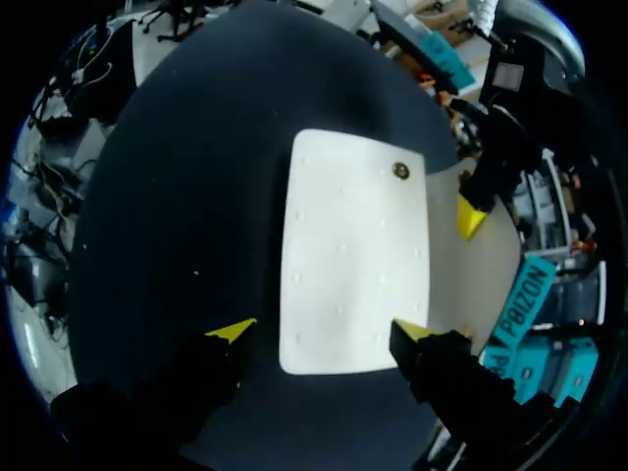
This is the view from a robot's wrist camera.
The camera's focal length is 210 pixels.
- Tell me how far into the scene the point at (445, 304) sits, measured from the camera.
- Close to 17.8 centimetres.
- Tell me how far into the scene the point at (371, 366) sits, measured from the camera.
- Close to 15.0 centimetres.
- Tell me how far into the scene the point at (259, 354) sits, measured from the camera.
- Close to 17.4 centimetres.
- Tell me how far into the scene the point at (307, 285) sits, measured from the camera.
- Close to 14.8 centimetres.
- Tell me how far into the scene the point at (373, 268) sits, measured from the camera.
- Close to 16.0 centimetres.
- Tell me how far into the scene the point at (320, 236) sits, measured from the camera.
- Close to 15.5 centimetres.
